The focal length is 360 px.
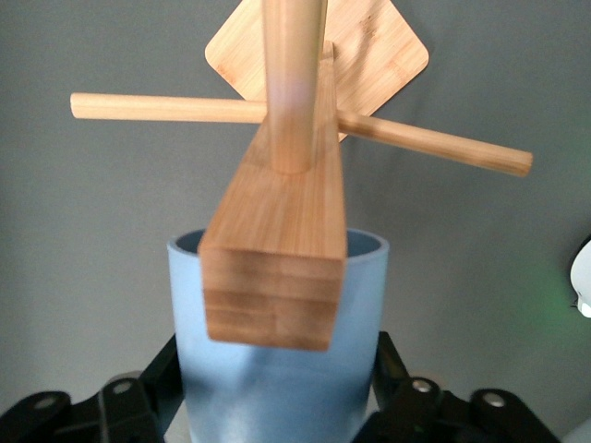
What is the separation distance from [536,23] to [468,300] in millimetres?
349

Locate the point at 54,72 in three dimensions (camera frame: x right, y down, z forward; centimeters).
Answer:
(-26.2, -16.2, 38.0)

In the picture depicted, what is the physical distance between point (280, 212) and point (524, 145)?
411 mm

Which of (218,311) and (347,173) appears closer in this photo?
(218,311)

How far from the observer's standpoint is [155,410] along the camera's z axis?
0.12 meters

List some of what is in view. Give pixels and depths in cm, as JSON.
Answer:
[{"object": "cup", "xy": [276, 397], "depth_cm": 10.6}]

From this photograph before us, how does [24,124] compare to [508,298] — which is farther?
[508,298]

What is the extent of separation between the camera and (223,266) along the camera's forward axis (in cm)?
6.3

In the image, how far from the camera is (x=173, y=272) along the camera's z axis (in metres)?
0.11

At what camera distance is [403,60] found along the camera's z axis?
34.2cm

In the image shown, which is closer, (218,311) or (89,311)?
(218,311)

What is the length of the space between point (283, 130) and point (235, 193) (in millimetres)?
17

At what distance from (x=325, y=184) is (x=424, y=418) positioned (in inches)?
2.66

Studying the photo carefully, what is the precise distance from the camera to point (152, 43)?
0.36 metres

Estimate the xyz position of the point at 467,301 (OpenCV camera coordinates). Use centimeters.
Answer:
(24.4, 11.3, 51.1)

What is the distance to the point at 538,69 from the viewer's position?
34.6 cm

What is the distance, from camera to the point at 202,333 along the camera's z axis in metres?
0.11

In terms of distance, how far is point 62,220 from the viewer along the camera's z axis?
48.4 centimetres
